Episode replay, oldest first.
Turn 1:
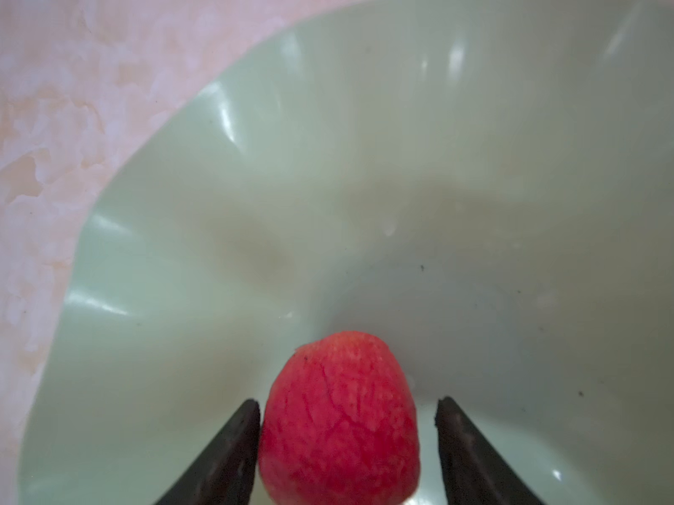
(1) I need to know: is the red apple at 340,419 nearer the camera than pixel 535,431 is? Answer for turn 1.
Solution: yes
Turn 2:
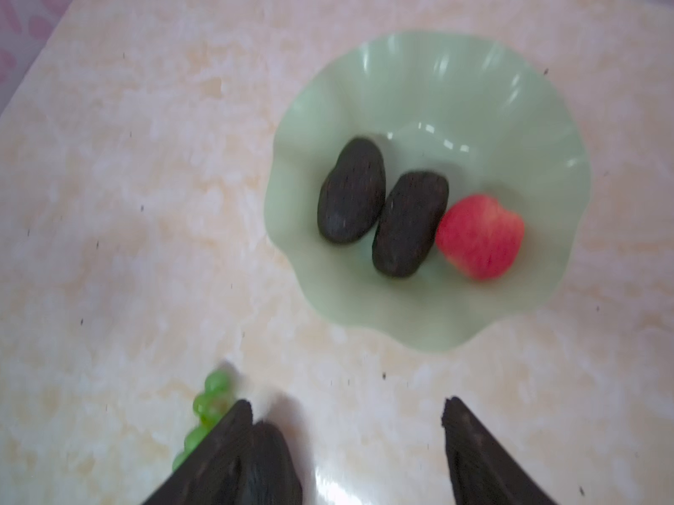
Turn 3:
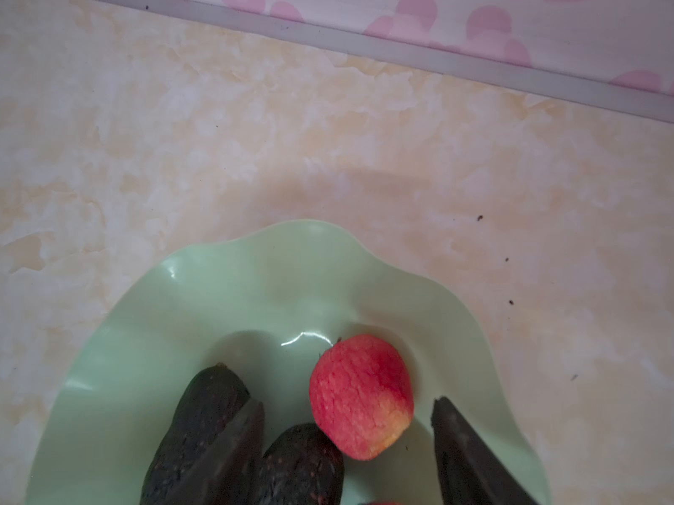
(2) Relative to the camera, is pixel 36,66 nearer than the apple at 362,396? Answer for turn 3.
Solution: no
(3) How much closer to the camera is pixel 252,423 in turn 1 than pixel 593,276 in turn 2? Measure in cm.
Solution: 13.6 centimetres
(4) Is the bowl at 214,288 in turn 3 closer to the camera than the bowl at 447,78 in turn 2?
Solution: yes
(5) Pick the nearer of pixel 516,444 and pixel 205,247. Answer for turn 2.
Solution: pixel 516,444
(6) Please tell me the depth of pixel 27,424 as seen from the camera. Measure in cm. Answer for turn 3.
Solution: approx. 20.7 centimetres
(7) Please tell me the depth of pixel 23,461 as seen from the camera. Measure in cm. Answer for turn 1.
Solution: approx. 17.0 centimetres
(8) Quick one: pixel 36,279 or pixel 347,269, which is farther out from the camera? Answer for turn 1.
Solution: pixel 36,279
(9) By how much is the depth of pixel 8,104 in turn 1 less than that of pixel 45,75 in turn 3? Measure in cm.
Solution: 6.2 centimetres
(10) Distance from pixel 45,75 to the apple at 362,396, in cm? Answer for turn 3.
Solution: approx. 36.9 centimetres
